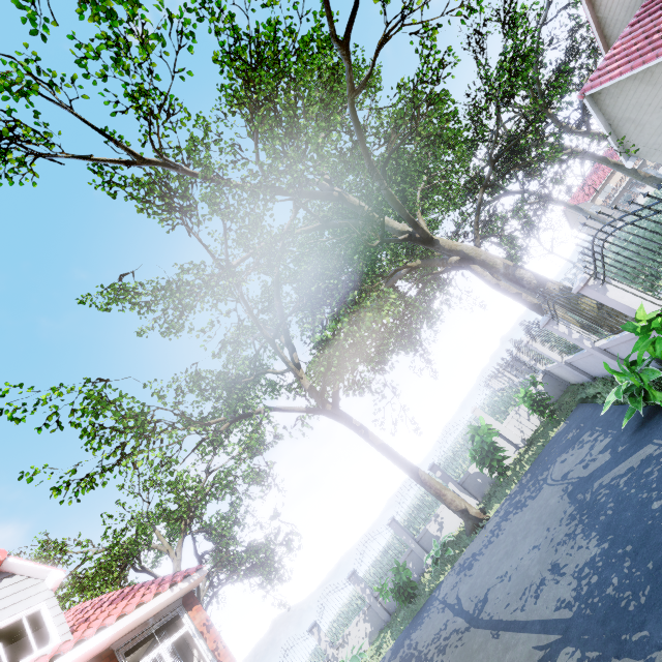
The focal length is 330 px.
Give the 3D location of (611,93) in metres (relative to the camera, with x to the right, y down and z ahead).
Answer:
(12.53, -10.59, 14.77)

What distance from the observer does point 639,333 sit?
5125mm

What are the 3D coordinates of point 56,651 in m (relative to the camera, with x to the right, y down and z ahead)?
(-6.35, 7.40, 7.65)

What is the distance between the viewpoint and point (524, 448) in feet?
45.4

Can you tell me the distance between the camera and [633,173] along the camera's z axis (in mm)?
35094

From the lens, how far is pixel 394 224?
41.9 ft

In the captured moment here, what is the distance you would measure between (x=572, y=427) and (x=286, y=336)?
12.1 metres

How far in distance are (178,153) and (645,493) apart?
14.8 m

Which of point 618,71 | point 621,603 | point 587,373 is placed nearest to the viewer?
point 621,603

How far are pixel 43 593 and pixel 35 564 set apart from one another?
2.47ft

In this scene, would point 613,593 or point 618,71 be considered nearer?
point 613,593

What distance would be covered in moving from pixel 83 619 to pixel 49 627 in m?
1.89

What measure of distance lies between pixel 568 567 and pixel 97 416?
434 inches

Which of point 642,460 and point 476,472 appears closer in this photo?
point 642,460

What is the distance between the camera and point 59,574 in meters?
8.85

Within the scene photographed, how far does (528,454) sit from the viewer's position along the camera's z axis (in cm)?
1264

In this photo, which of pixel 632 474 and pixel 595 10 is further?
pixel 595 10

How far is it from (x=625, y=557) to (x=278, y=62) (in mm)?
15570

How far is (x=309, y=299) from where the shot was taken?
1658cm

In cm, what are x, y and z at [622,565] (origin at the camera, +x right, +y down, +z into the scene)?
(412, 332, 469)

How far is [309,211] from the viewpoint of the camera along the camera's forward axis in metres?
13.2

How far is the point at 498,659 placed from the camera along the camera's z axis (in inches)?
230

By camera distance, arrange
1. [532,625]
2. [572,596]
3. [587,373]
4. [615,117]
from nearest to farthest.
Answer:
[572,596] → [532,625] → [587,373] → [615,117]
